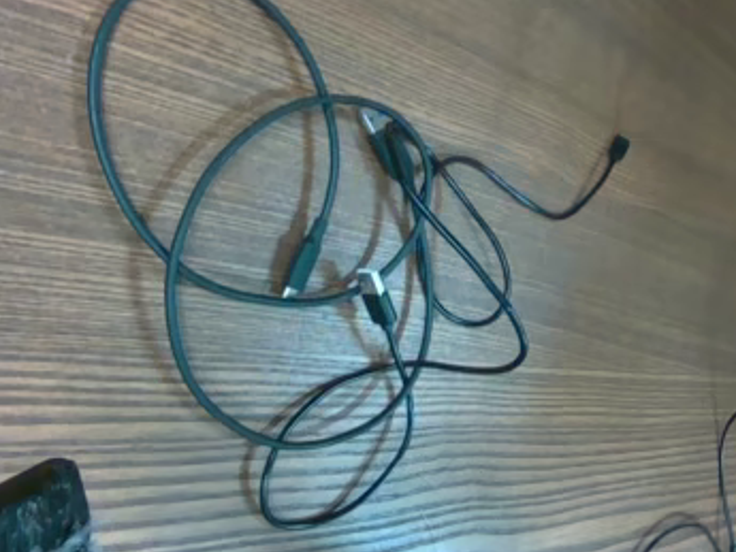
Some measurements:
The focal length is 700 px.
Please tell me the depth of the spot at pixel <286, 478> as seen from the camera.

0.331 m

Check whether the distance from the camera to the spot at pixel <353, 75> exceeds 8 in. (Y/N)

Y

